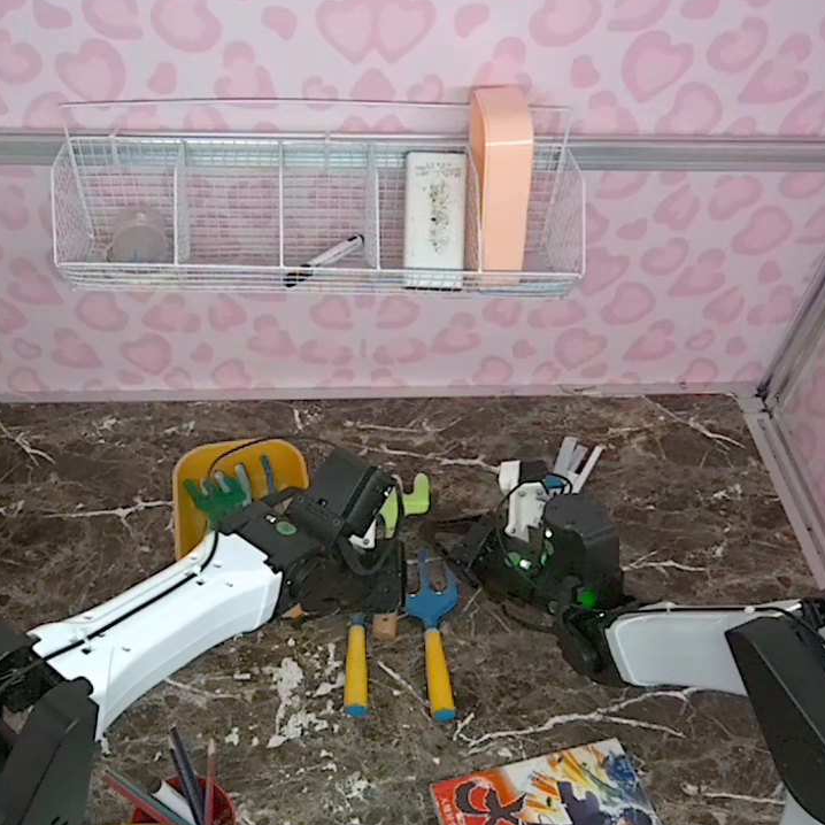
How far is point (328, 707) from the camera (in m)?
0.94
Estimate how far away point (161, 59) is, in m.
0.92
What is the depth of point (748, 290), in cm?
114.8
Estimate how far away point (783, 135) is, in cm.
98.5
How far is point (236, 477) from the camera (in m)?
1.11
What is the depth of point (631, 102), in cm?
95.7
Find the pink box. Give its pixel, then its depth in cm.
(500, 117), 83.8 cm
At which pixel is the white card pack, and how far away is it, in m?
(433, 184), 0.938 m
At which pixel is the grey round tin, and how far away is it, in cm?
(136, 241), 98.7 cm
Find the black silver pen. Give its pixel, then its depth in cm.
(294, 277), 92.3 cm
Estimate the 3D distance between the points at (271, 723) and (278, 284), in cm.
47.2
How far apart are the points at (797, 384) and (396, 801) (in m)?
0.84
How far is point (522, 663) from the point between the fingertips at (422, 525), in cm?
19.8
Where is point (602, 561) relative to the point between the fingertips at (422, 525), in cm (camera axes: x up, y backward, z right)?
-1.8, 18.5, 13.6
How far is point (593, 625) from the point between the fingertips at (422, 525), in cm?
24.6
